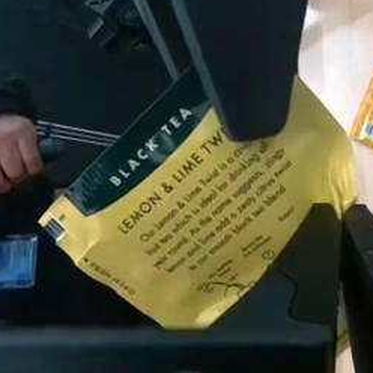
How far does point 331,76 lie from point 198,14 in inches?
18.10

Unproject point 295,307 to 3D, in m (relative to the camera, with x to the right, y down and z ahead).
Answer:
(0.014, 0.016, 0.062)

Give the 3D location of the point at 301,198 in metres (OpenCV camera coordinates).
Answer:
(0.027, 0.003, 0.111)

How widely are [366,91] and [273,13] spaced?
0.410 m

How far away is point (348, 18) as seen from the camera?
498 mm

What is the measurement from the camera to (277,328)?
58mm

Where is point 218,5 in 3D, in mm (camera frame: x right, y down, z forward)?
(6, -33, 88)

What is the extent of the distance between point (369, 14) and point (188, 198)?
43.9 cm

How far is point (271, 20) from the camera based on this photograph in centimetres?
9.0

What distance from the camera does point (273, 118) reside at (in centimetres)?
10.1

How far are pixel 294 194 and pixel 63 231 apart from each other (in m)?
0.054

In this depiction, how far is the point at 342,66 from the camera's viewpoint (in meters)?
0.498

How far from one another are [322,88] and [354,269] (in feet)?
1.544

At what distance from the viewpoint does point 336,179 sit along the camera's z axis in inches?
4.28

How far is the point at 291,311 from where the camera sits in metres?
0.061

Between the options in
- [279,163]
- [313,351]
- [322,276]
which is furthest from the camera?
[279,163]

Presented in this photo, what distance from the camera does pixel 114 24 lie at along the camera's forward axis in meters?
0.728

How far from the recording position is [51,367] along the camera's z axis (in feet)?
0.126

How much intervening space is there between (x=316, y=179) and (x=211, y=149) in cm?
2.5

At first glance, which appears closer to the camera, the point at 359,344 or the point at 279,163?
the point at 359,344

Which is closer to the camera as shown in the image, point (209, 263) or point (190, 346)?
point (190, 346)

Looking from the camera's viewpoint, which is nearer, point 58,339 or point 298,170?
point 58,339

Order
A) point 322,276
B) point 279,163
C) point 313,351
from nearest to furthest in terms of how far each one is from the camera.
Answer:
1. point 313,351
2. point 322,276
3. point 279,163
